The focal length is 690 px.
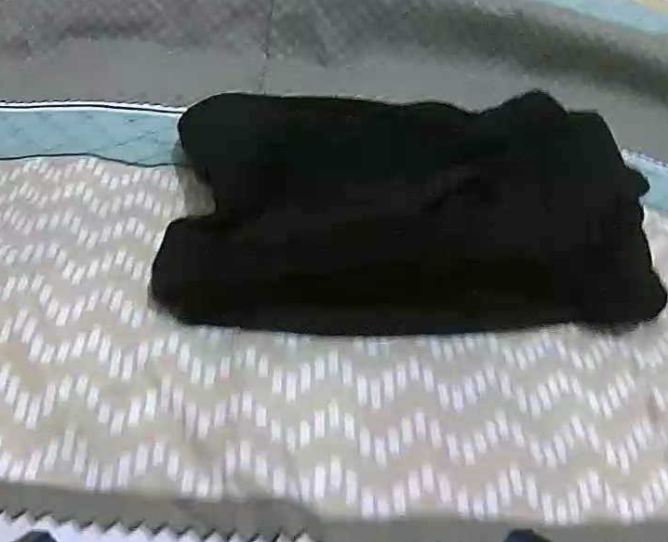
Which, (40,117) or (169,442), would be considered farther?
(40,117)

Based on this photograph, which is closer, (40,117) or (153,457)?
(153,457)

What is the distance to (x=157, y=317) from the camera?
342mm

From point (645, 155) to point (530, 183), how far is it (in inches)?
10.35

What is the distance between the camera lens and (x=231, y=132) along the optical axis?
0.415 metres

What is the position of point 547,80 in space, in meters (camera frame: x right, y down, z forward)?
(0.206, -0.189, 0.635)

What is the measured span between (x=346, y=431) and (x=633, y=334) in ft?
0.618

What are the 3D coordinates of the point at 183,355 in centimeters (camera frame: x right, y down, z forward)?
(-7.1, 4.0, 32.3)

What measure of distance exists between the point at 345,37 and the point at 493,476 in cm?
45.1

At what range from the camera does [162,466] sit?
269mm

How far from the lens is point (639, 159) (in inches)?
21.78

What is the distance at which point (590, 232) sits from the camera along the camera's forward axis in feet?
1.211

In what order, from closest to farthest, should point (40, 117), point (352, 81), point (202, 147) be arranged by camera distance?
point (202, 147)
point (40, 117)
point (352, 81)

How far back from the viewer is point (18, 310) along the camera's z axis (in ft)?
1.066

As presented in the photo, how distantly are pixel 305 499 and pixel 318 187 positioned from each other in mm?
171

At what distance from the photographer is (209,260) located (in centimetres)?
33.8

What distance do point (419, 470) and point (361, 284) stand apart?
9.9cm

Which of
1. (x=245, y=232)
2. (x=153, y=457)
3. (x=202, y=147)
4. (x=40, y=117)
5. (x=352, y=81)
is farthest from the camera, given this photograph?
(x=352, y=81)

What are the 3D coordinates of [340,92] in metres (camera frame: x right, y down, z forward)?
(0.007, -0.153, 0.579)

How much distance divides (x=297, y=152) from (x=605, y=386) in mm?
215

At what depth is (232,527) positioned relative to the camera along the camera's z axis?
251 millimetres

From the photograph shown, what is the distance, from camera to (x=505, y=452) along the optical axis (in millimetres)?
302

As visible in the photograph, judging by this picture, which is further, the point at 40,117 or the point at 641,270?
the point at 40,117
